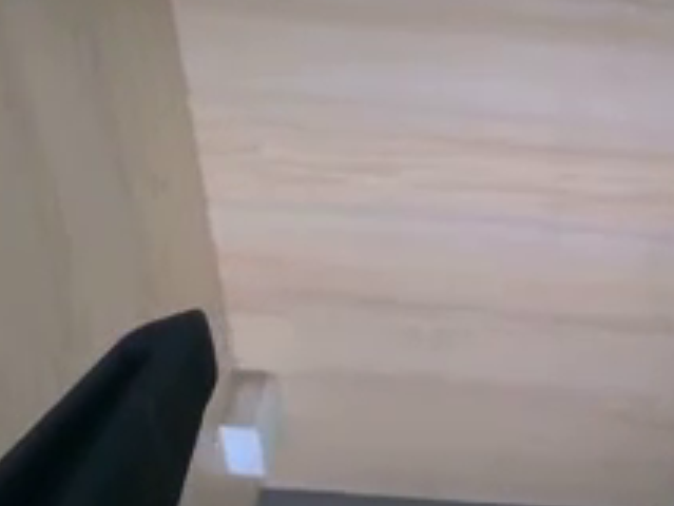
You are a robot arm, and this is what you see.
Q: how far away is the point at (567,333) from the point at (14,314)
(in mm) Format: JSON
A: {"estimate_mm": 573}
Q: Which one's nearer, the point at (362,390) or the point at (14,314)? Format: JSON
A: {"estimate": "point at (14,314)"}
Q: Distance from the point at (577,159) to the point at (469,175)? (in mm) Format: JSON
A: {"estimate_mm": 98}
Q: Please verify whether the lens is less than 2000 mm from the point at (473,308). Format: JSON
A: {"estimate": true}
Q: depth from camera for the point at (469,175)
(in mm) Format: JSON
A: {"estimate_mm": 980}
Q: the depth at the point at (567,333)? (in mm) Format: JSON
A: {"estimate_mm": 1074}
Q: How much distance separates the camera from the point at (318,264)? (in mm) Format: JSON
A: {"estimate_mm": 1071}
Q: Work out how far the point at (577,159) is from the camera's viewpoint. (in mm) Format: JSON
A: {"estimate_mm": 950}
